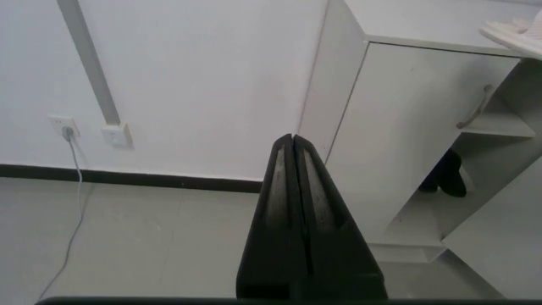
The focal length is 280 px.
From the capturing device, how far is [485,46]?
1.289 ft

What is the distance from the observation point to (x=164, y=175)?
1.00 metres

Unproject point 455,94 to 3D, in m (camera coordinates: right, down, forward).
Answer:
(0.303, -0.099, 0.451)

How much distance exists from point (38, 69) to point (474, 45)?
0.96 m

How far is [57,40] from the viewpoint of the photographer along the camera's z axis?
66.8 cm

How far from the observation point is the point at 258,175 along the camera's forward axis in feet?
3.26

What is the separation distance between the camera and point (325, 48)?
598 millimetres

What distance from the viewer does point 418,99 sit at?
17.86 inches

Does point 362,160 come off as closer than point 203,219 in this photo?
Yes

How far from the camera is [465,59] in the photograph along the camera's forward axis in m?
0.41

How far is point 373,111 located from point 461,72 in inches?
5.44

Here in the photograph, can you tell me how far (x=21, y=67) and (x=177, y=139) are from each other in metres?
0.43

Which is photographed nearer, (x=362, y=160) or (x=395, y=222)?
(x=362, y=160)

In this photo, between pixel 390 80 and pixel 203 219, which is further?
pixel 203 219

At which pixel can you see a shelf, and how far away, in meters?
[500,127], 0.598 meters

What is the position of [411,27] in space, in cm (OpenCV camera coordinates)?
(20.7, -18.7, 40.4)

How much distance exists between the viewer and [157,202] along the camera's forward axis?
997 millimetres

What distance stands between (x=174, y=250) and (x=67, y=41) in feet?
2.15
